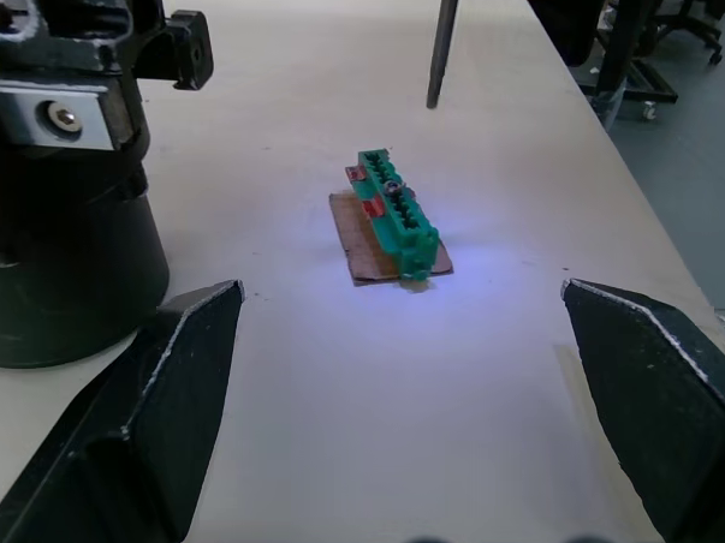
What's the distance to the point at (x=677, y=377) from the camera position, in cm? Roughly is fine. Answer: Roughly 7cm from the viewpoint.
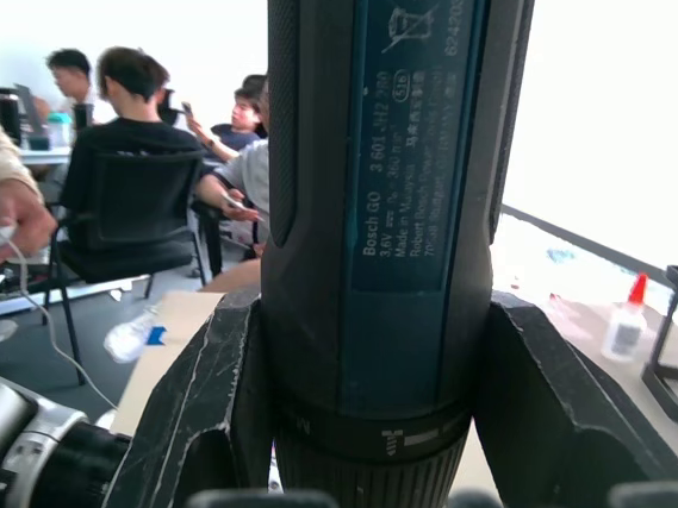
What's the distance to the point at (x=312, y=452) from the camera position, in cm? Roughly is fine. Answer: Roughly 8cm from the viewpoint.
